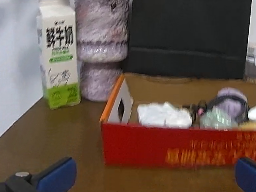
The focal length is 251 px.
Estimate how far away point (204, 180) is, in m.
0.324
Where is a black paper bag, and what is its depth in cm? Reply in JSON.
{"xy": [191, 18], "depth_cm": 49.9}
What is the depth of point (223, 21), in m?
0.494
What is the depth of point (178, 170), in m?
0.342
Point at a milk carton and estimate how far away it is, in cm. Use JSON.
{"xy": [58, 51], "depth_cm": 48.1}
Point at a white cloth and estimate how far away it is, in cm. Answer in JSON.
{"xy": [162, 114], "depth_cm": 39.1}
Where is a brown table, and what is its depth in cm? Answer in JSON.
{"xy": [57, 136], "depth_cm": 41.0}
